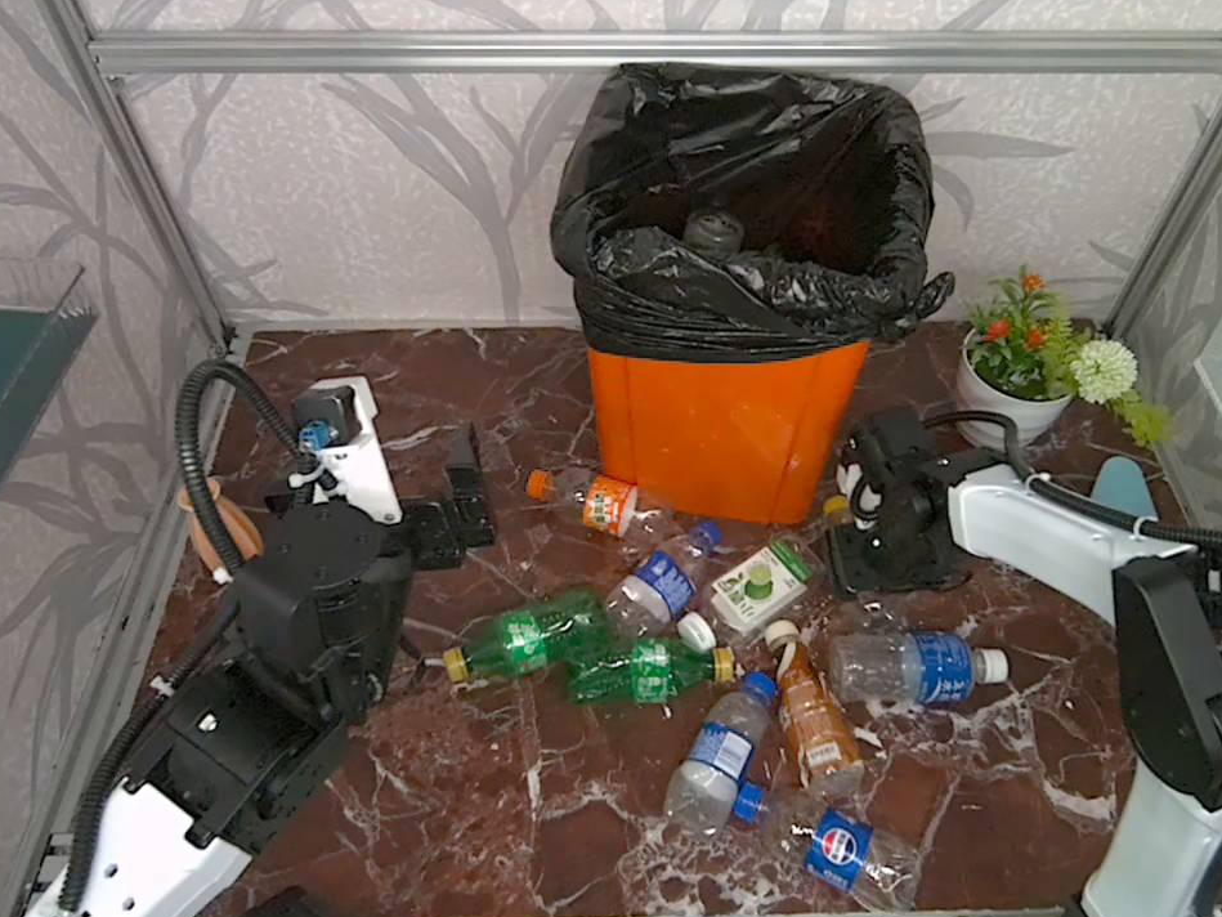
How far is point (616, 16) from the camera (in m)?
0.956
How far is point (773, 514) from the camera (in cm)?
103.2
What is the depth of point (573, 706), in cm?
90.1
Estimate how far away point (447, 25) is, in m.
0.962
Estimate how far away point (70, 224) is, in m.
0.967
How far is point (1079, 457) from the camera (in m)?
1.094
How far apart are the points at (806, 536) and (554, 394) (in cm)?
35.0
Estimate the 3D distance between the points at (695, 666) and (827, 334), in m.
0.353
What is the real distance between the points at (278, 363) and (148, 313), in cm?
15.7
